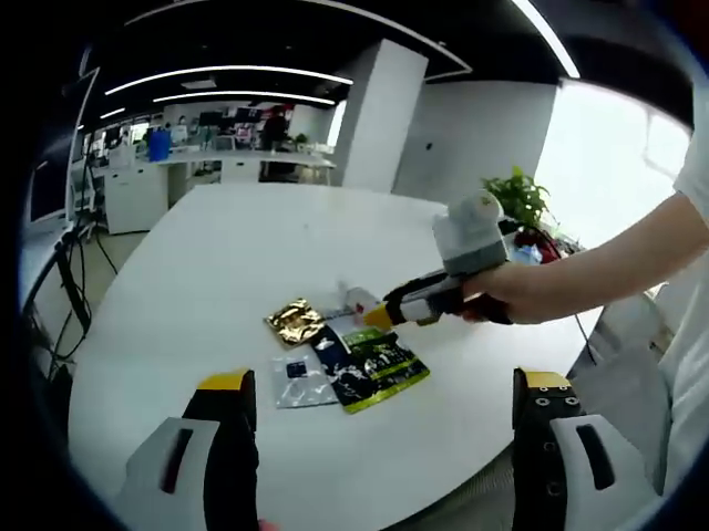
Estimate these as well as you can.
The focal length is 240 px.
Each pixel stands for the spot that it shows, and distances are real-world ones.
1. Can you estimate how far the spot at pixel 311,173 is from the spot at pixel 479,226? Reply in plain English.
The spot at pixel 479,226 and the spot at pixel 311,173 sit about 3445 millimetres from each other.
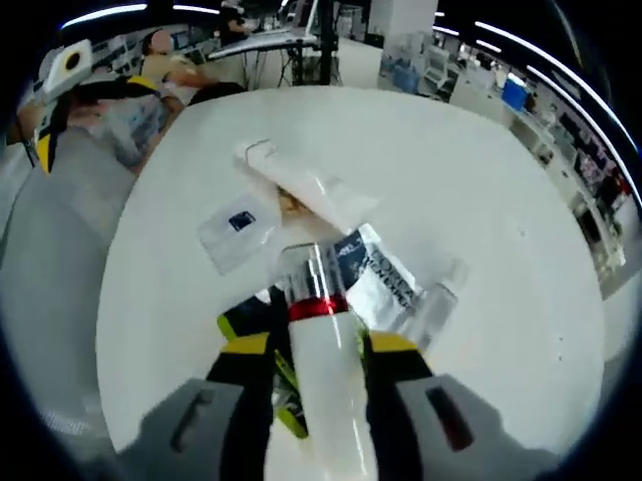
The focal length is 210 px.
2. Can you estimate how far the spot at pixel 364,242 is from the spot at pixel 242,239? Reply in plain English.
The spot at pixel 242,239 and the spot at pixel 364,242 sit about 113 millimetres from each other.
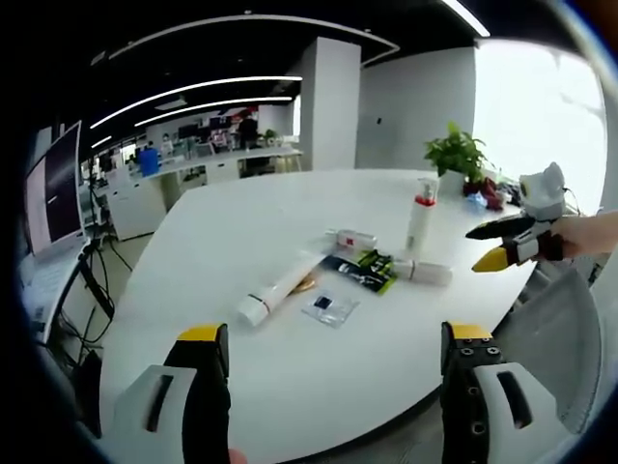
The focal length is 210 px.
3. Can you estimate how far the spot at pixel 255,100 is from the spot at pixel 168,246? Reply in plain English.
The spot at pixel 168,246 and the spot at pixel 255,100 sit about 5805 millimetres from each other.
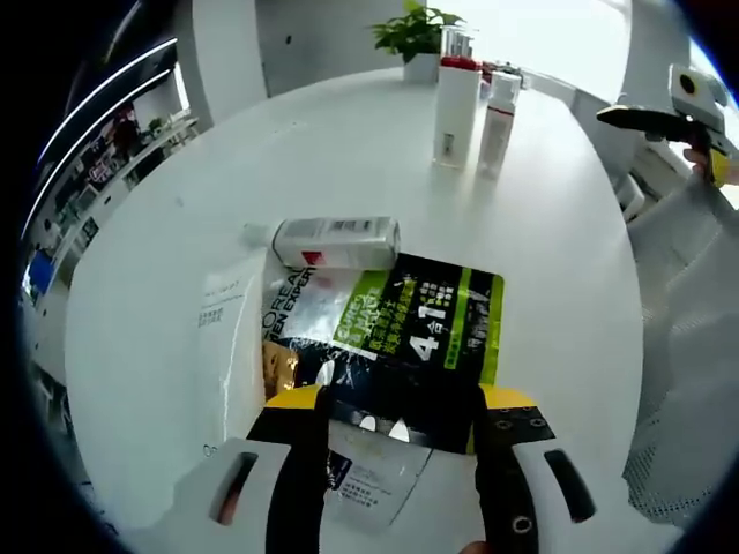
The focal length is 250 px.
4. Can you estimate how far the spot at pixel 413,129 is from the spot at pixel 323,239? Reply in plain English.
The spot at pixel 323,239 and the spot at pixel 413,129 sit about 292 millimetres from each other.
